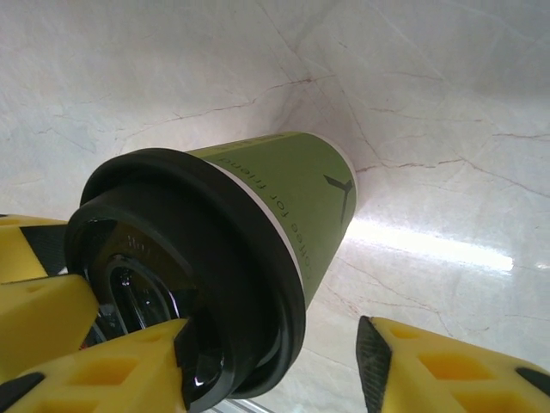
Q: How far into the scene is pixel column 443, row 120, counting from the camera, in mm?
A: 149 millimeters
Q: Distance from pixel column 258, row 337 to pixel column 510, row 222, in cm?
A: 13.0 centimeters
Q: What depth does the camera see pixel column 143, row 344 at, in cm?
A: 7.4 centimeters
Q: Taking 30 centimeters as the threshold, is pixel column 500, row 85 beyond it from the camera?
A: no
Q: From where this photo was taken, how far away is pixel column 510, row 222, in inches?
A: 5.9 inches
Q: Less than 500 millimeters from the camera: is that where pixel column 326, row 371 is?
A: yes
